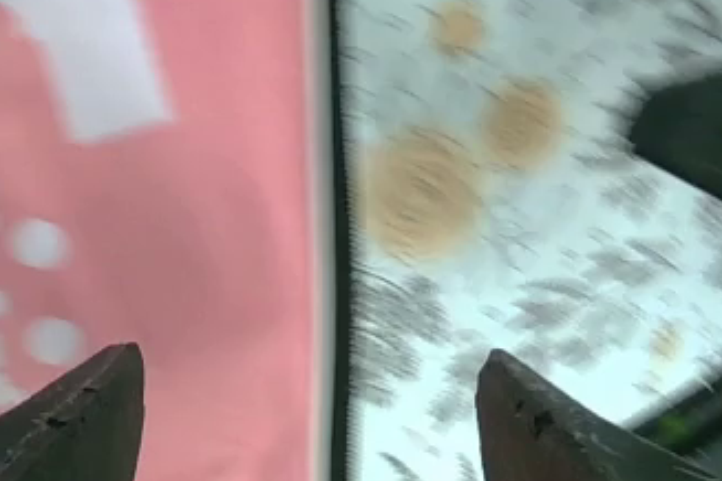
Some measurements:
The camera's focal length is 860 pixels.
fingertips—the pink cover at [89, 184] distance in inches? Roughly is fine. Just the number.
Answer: 4
